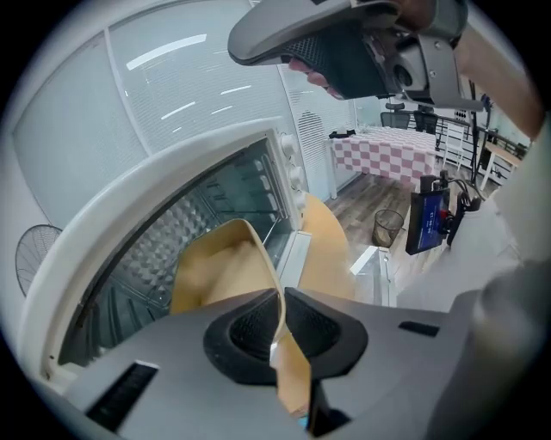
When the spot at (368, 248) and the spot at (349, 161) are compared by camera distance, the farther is the spot at (349, 161).
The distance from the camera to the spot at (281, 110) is 861 mm.
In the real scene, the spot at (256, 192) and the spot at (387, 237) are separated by 1143 mm, point to point.
